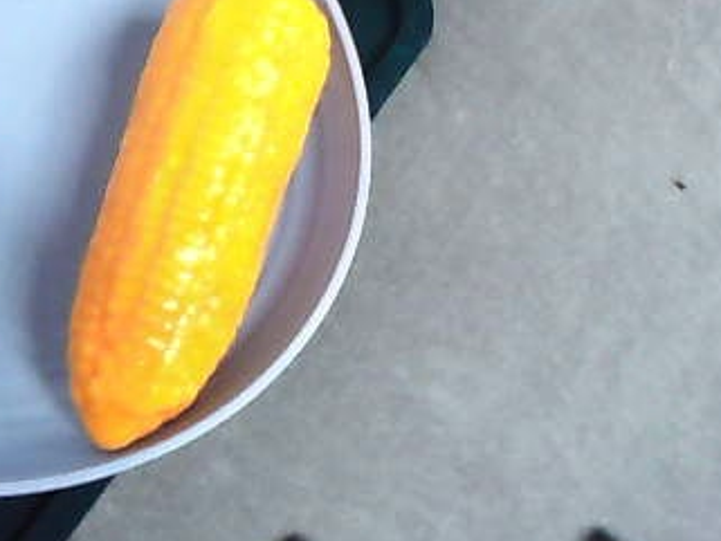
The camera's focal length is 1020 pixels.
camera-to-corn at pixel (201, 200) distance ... 26.4 cm
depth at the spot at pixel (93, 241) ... 27.4 cm
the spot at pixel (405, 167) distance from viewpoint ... 34.4 cm
